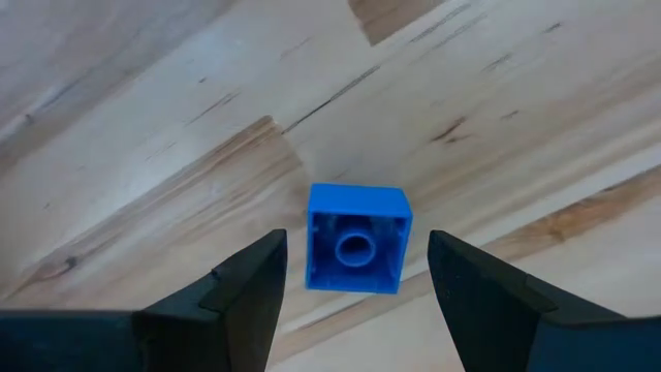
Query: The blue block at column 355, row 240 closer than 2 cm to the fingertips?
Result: Yes
